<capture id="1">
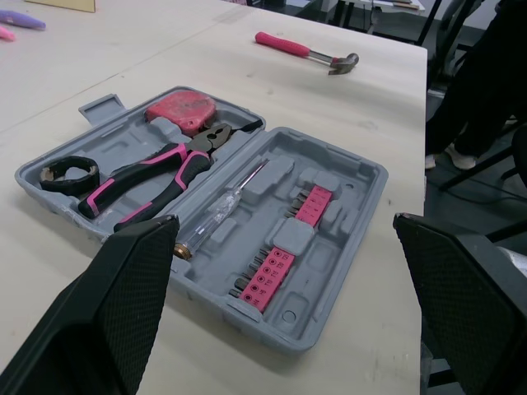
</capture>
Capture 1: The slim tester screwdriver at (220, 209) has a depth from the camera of 24 centimetres.
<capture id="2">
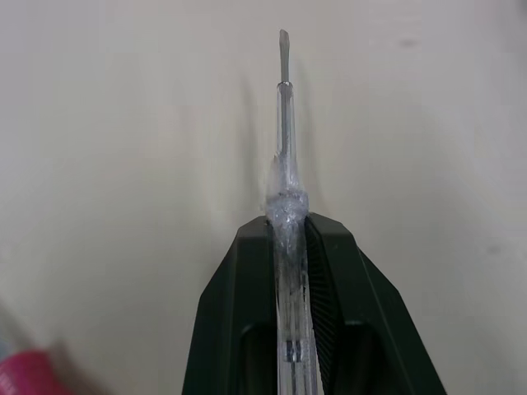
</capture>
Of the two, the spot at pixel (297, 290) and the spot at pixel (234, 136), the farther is the spot at pixel (234, 136).
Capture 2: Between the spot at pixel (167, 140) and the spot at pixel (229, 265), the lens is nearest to the spot at pixel (229, 265).
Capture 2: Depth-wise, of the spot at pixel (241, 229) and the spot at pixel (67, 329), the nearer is the spot at pixel (241, 229).
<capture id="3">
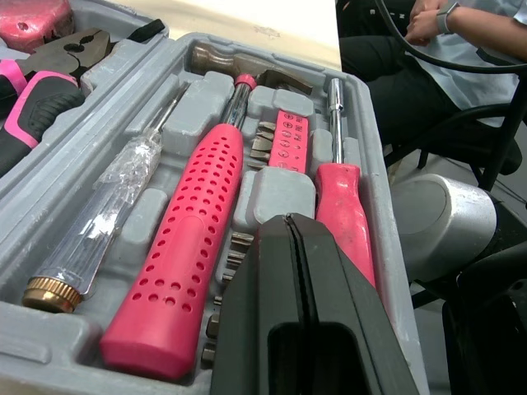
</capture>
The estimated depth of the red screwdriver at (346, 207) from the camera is 12 centimetres.
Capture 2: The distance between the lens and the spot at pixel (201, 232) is 13 centimetres.
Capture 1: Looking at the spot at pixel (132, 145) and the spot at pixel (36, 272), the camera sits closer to the spot at pixel (36, 272).
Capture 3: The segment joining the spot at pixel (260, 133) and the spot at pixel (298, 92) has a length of 5 centimetres.
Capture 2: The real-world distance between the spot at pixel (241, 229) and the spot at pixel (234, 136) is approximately 7 centimetres.
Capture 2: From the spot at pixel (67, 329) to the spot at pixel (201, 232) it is 6 centimetres.
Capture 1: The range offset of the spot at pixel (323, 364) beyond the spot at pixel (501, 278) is 12 centimetres.
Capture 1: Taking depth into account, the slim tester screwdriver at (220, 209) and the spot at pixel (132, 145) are 11 centimetres apart.
